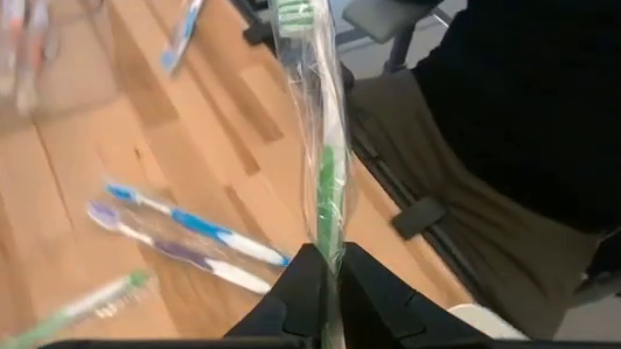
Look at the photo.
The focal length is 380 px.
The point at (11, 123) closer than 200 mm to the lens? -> no
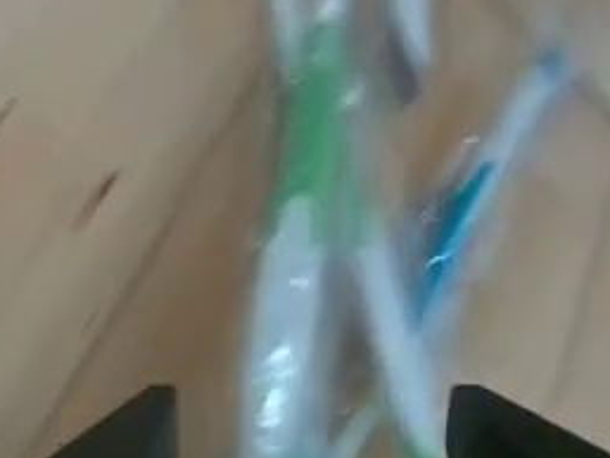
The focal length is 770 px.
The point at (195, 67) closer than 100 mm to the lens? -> no
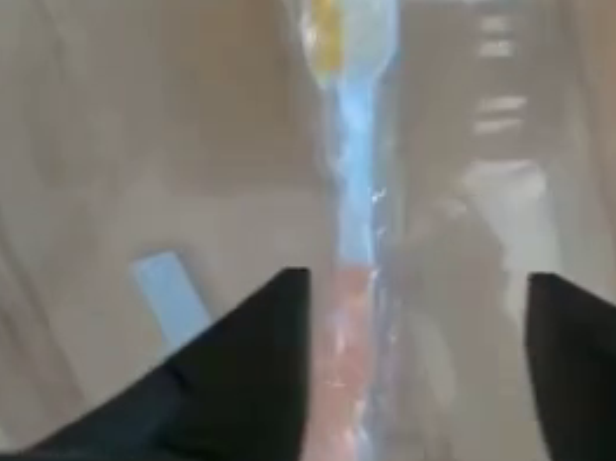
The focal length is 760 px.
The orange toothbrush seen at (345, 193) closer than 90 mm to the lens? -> no
